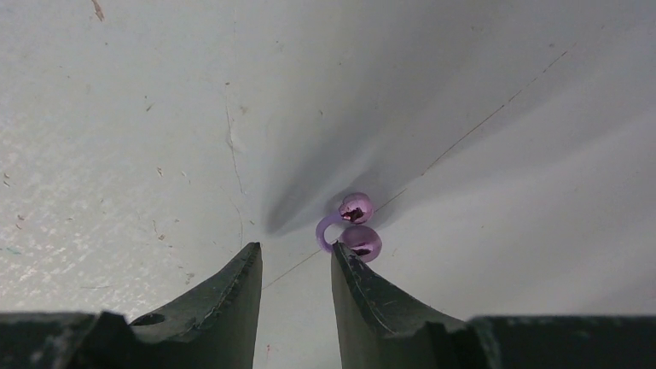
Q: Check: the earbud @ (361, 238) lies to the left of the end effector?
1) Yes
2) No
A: 2)
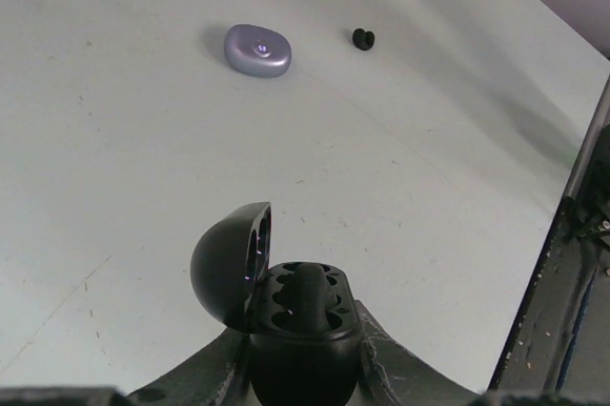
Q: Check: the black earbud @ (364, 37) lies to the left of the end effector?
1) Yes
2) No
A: 2)
